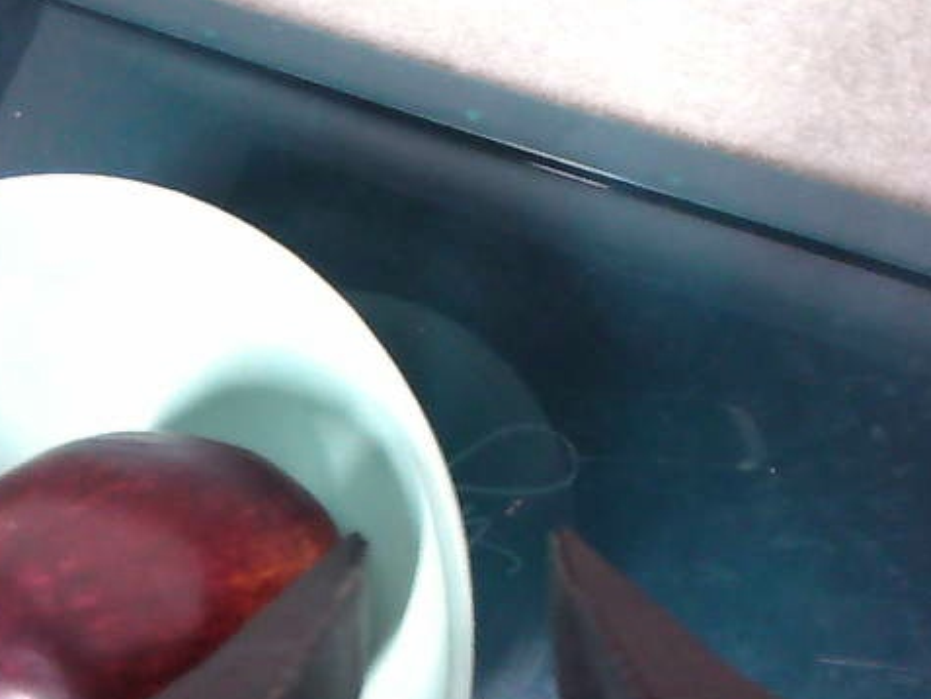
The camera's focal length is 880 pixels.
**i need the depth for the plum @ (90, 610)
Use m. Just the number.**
0.107

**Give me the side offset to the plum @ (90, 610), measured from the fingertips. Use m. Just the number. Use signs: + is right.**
-0.045

